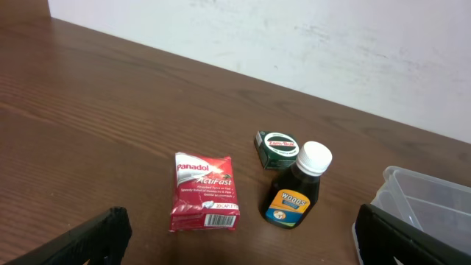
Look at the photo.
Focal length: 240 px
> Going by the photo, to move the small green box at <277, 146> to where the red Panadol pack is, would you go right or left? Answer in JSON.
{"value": "left"}
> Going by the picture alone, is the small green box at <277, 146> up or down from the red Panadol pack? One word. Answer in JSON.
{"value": "up"}
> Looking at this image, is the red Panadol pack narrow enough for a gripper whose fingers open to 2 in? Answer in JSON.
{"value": false}
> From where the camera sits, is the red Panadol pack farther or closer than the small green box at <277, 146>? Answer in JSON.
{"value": "closer"}
